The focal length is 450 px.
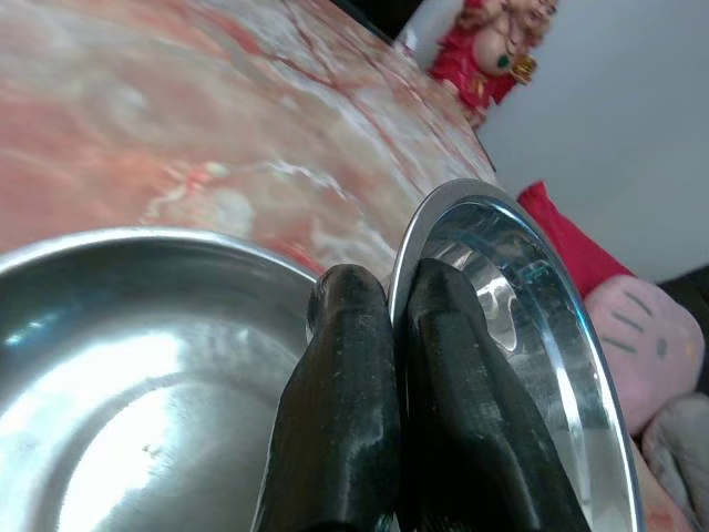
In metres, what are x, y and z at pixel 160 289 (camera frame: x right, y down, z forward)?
(-0.075, 0.010, 0.166)

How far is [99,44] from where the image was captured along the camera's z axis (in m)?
0.277

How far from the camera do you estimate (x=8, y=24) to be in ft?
0.788

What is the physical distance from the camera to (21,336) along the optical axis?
0.432 feet

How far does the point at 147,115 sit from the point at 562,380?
0.265 meters

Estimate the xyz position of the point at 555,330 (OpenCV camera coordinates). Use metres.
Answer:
(0.085, 0.030, 0.193)

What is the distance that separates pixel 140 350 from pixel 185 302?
0.024 meters

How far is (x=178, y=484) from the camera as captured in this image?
0.143 metres

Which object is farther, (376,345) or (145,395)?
(145,395)

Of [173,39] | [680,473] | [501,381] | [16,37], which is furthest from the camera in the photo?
[680,473]

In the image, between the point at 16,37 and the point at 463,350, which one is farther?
the point at 16,37

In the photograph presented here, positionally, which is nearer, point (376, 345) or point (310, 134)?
point (376, 345)

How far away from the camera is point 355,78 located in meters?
0.548

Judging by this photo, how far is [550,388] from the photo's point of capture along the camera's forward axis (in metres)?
0.194

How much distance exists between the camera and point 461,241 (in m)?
0.163

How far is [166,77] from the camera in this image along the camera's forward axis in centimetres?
29.9

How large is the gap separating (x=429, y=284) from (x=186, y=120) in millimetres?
249

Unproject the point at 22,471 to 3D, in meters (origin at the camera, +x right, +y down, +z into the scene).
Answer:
(-0.093, 0.058, 0.121)

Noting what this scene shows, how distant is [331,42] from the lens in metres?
0.581

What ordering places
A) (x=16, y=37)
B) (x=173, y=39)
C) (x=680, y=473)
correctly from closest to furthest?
(x=16, y=37)
(x=173, y=39)
(x=680, y=473)

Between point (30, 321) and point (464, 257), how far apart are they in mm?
146

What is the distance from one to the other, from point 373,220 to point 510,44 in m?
1.226

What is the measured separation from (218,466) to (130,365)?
4.7 cm
